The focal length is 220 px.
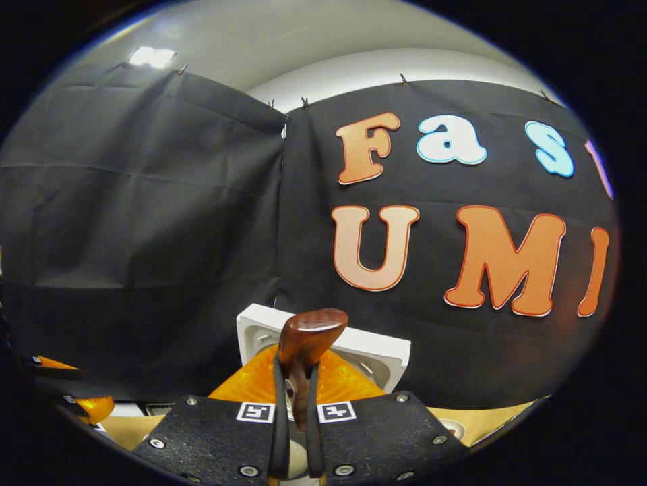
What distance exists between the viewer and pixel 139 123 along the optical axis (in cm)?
43.3

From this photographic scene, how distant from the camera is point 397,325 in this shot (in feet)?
2.07

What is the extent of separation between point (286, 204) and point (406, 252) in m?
0.60

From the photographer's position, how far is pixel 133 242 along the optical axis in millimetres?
486

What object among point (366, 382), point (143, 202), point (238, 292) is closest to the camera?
point (366, 382)

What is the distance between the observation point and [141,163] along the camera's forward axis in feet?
1.59

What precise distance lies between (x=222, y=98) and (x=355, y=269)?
1.03 meters

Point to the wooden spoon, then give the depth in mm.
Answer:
[304,341], 89 mm

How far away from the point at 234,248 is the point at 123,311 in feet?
1.73

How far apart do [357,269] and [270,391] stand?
0.69m

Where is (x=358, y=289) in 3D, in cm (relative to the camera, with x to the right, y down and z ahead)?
(12.6, 18.6, 74.1)

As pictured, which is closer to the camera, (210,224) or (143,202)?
(143,202)

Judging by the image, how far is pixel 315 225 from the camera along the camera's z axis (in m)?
0.89

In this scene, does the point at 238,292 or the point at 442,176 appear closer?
the point at 442,176

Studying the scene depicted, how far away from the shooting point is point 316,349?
0.09 meters

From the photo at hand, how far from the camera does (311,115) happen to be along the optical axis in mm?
931

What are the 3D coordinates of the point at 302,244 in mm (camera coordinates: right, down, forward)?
(-87, 5, 917)

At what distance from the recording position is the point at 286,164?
1.00 meters
